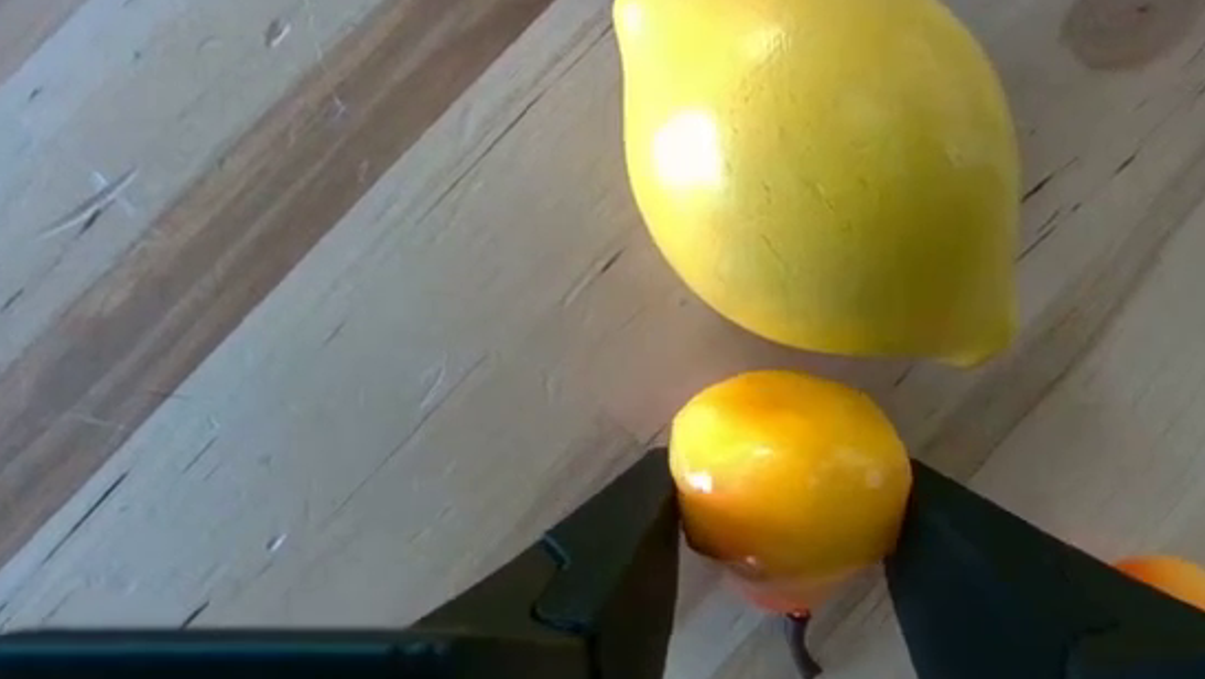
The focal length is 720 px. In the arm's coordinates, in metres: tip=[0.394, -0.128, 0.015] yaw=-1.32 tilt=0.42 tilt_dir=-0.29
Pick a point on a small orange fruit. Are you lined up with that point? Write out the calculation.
Small orange fruit: at (789, 477)
Where the gripper would land: (773, 491)
Offset right in the image ≈ -0.005 m (measured in the arm's xy plane; from this camera angle, the point appears right of the landing spot)
Offset up in the image ≈ 0.006 m
Image right, in the arm's axes = (cos(yaw), sin(yaw)) = (cos(-1.32), sin(-1.32)) = (0.248, -0.969)
Image up, in the arm's axes = (-sin(yaw), cos(yaw)) = (0.969, 0.248)
Move = offset right · image right + offset up · image up = -0.005 · (0.248, -0.969) + 0.006 · (0.969, 0.248) = (0.005, 0.006) m
Goal = tip + move = (0.394, -0.128) + (0.005, 0.006) = (0.399, -0.122) m
Distance to move = √(0.005² + 0.006²) = 0.008 m
Lined up (within 0.02 m)? 0.008 < 0.02, so yes
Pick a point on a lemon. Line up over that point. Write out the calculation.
Lemon: at (818, 153)
Where the gripper would land: (773, 491)
Offset right in the image ≈ -0.005 m (measured in the arm's xy plane; from this camera angle, the point appears right of the landing spot)
Offset up in the image ≈ 0.042 m
Image right, in the arm's axes = (cos(yaw), sin(yaw)) = (cos(-1.32), sin(-1.32)) = (0.248, -0.969)
Image up, in the arm's axes = (-sin(yaw), cos(yaw)) = (0.969, 0.248)
Move = offset right · image right + offset up · image up = -0.005 · (0.248, -0.969) + 0.042 · (0.969, 0.248) = (0.039, 0.015) m
Goal = tip + move = (0.394, -0.128) + (0.039, 0.015) = (0.433, -0.113) m
Distance to move = √(0.039² + 0.015²) = 0.042 m
Lined up before the move (within 0.02 m)? 0.042 ≥ 0.02, so no
